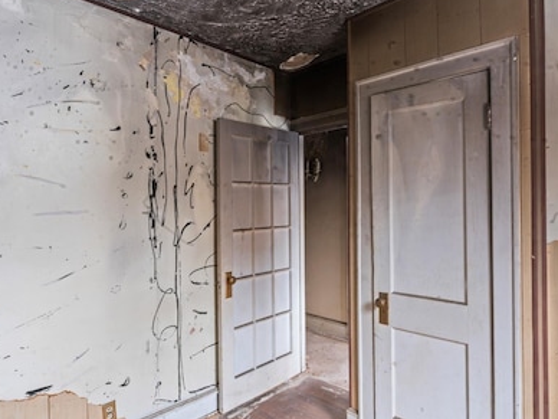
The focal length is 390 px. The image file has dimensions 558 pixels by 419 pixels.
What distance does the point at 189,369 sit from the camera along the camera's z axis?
2545 millimetres

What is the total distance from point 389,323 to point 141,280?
4.67ft

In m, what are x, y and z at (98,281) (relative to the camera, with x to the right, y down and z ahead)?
(-0.96, 0.38, 2.11)

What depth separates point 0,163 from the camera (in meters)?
1.79

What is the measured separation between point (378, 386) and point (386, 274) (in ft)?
2.08

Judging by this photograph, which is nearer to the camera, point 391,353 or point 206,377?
point 391,353

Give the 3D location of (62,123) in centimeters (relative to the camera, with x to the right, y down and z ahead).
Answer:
(-109, -44, 198)

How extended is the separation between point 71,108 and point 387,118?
1.66 meters

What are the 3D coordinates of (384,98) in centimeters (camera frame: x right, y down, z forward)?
(58, -61, 209)

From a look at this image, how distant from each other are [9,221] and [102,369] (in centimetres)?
91

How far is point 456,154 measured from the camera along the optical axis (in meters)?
1.85

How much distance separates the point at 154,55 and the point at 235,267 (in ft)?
4.79

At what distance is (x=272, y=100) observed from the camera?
307cm

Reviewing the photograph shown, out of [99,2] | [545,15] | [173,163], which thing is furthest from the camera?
[173,163]

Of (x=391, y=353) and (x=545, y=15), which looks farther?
(x=391, y=353)

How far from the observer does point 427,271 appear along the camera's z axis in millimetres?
1957

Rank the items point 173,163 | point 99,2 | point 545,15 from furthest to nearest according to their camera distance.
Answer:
1. point 173,163
2. point 99,2
3. point 545,15

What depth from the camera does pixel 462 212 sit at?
184cm

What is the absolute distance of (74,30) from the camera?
2010 millimetres

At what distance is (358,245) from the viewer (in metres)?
2.24

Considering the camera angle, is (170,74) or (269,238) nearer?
(170,74)

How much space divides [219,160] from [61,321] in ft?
4.23

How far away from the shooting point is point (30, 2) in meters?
1.86
